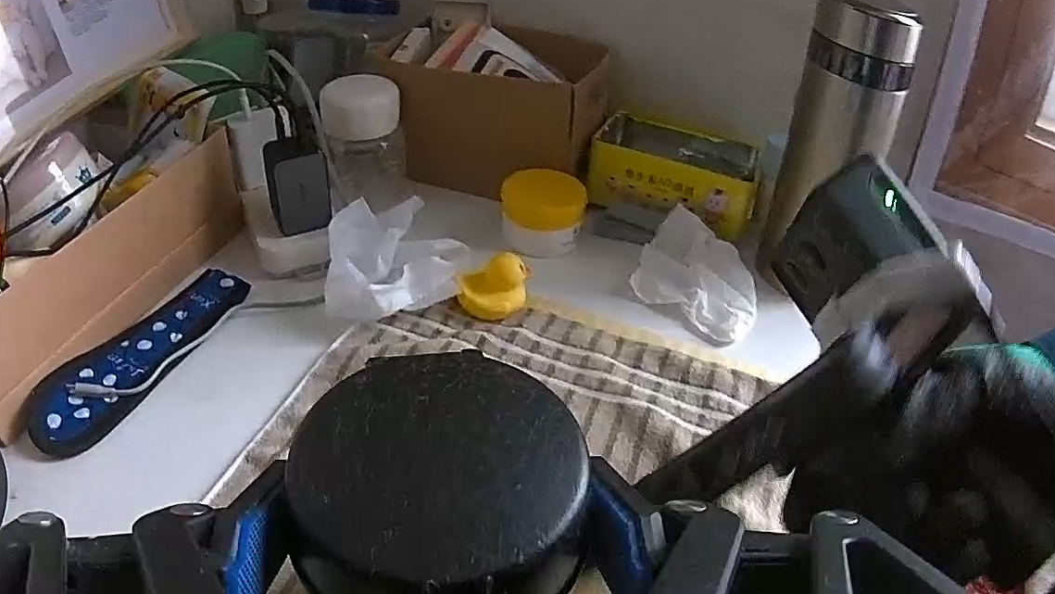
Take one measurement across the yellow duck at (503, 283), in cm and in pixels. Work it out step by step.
Real size ≈ 5.2 cm
Opposite edges: (462, 307), (529, 270)
Size in the image = √((529 - 462)² + (307 - 270)²) = 77 px
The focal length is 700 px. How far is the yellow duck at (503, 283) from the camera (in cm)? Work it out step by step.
Distance = focal length × real size / size in the image = 700 × 5.2 / 77 = 47.3 cm
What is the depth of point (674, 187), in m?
0.536
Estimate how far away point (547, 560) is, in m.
0.103
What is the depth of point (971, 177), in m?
0.482
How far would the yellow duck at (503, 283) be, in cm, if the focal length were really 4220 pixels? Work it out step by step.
Distance = focal length × real size / size in the image = 4220 × 5.2 / 77 = 285.0 cm
